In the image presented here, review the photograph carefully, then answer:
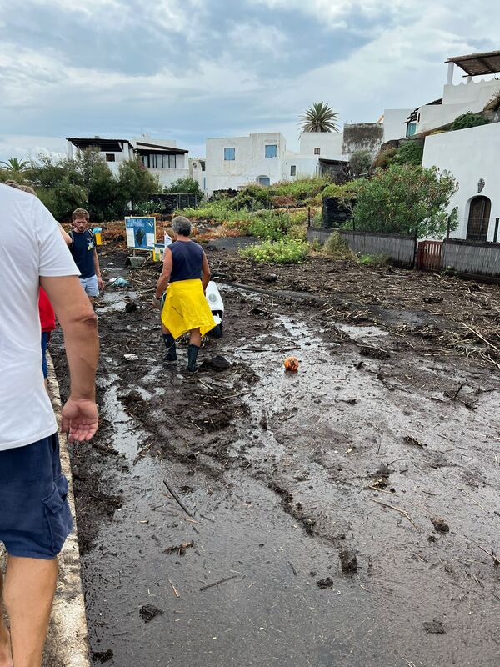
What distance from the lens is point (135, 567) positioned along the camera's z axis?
277 centimetres

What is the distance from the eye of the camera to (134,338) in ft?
25.2

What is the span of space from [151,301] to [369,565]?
873 centimetres

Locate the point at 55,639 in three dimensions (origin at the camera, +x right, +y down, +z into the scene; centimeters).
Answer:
(-87, 136, 211)

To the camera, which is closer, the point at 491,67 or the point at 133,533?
the point at 133,533

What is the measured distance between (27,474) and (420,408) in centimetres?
426

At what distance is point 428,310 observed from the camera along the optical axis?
9.43 metres

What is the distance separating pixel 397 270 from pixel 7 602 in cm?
1471

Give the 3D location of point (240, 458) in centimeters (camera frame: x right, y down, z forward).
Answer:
(-8, 106, 400)

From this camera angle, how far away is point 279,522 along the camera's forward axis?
3199mm

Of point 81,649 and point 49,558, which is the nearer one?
point 49,558

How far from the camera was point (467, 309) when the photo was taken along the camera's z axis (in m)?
9.45

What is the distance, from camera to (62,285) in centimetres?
171

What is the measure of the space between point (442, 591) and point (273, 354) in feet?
14.6

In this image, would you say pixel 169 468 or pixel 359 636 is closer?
pixel 359 636

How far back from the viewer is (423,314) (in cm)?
917

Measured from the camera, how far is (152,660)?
217 centimetres

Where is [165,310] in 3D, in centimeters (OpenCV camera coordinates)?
(-110, -30, 614)

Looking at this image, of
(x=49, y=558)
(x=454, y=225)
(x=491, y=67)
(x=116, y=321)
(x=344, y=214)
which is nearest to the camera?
(x=49, y=558)

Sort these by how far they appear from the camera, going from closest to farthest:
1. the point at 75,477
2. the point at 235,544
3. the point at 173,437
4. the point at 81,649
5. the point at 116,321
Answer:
the point at 81,649
the point at 235,544
the point at 75,477
the point at 173,437
the point at 116,321

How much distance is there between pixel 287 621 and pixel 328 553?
0.59 m

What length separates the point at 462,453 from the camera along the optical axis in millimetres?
4078

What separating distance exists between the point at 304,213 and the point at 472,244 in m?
18.2
